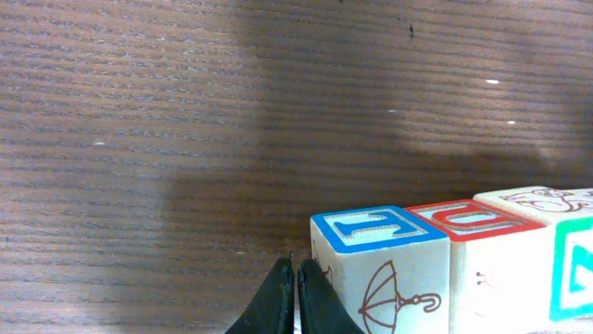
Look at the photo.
Q1. Roughly how far is the surface at 383,182 from the surface at 333,131 in the actual scene? [cm]
A1. 2.6 centimetres.

Q2. Roughly how far is the surface at 114,302 from the surface at 41,208 in the actual scene? [cm]
A2. 3.8 centimetres.

Q3. Roughly how far is the surface at 240,249 from the surface at 500,21 in the actual scene? [cm]
A3. 13.3 centimetres.

